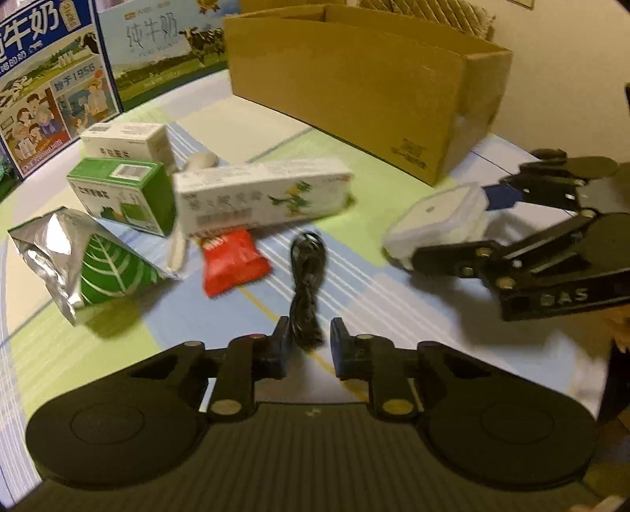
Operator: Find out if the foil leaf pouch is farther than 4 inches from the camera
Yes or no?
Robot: Yes.
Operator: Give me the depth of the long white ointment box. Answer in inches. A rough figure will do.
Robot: 7 inches.
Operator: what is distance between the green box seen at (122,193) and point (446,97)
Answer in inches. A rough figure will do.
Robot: 10 inches.
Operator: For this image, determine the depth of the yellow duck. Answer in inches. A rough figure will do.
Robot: This image doesn't seem to have a yellow duck in it.
